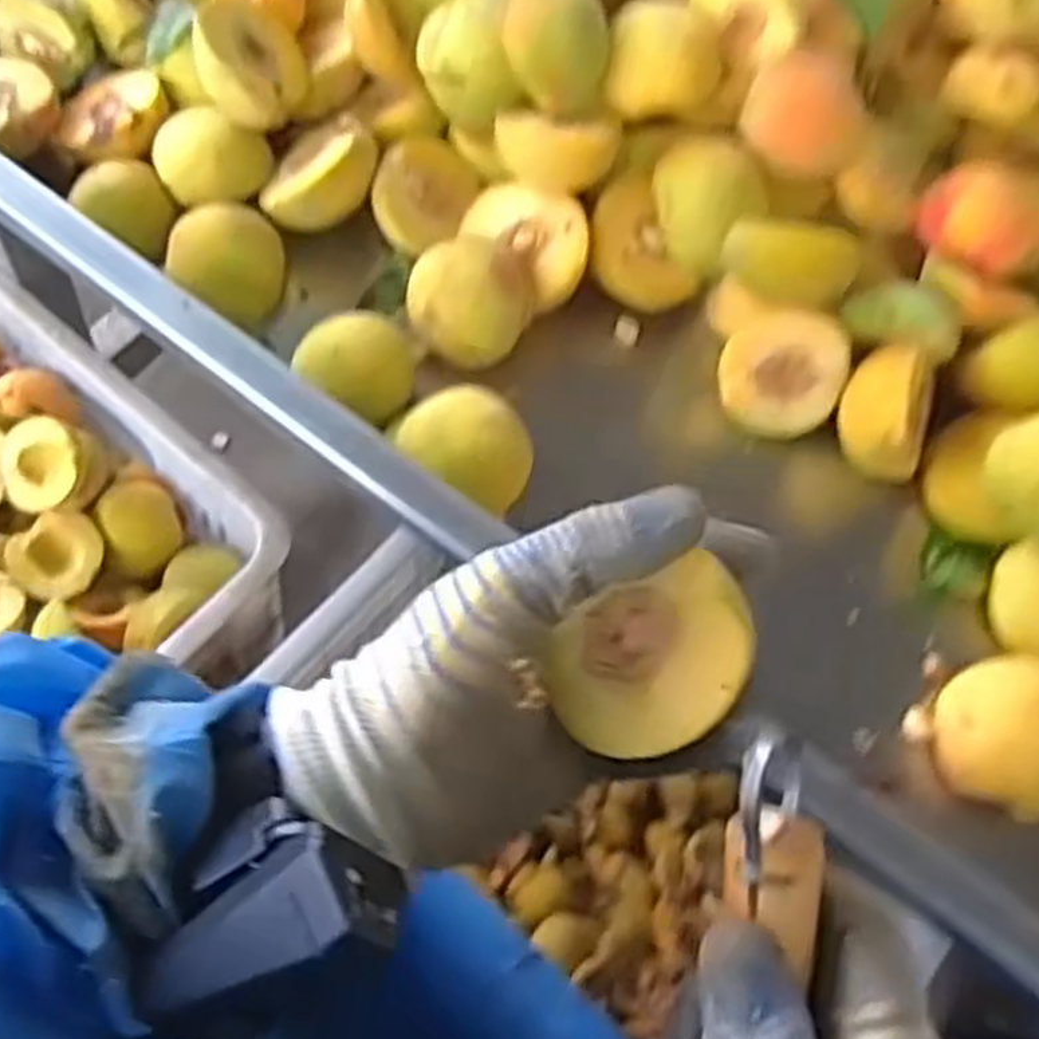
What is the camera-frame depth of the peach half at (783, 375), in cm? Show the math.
Edges: (715, 375), (849, 375)
True span across the view ≈ 6.4 cm
Span in the image = 849 - 715 = 134 px
Focal length ≈ 1050 px
Distance = focal length * true span / span in the image = 1050 * 6.4 / 134 = 50.1 cm
